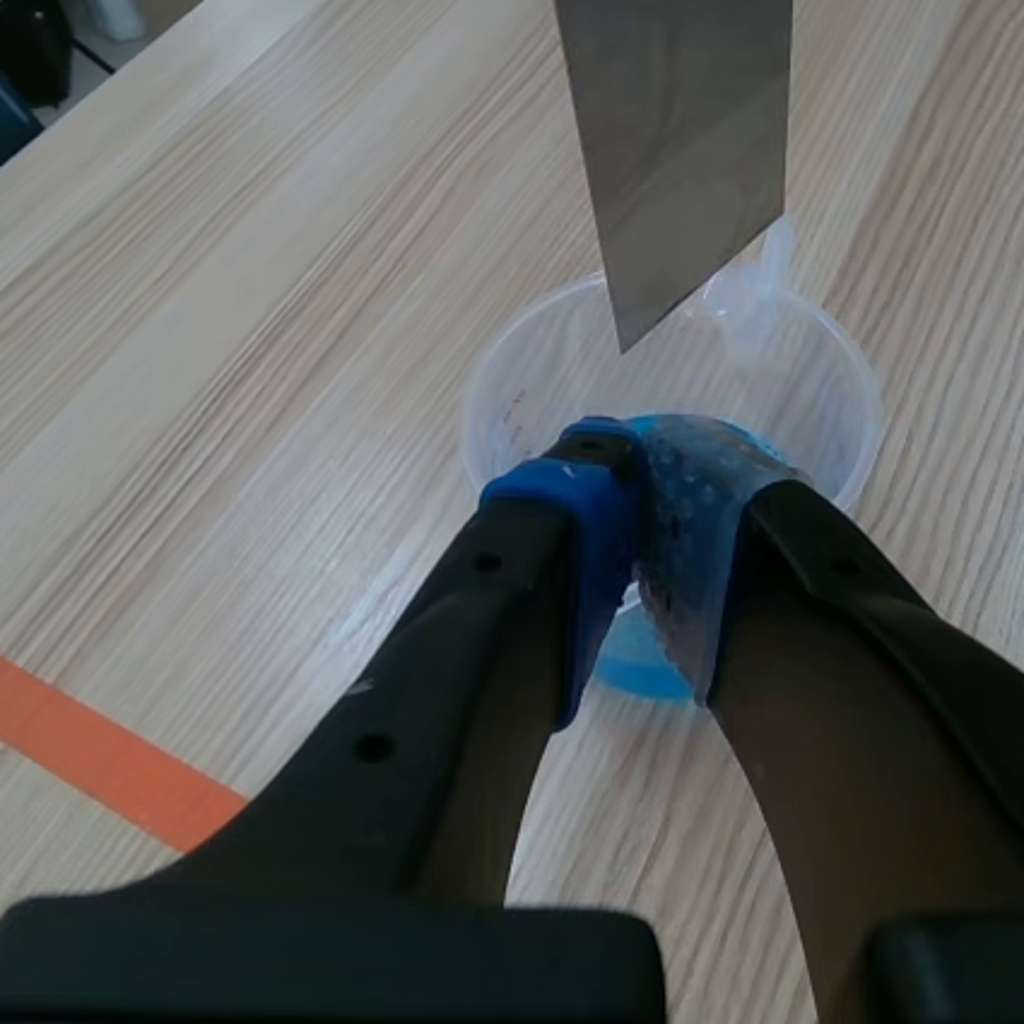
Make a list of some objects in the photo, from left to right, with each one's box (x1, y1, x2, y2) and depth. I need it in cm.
clear plastic cup: [463, 219, 884, 699]; 25.0 cm
blue plastic object: [479, 417, 646, 728]; 11.5 cm

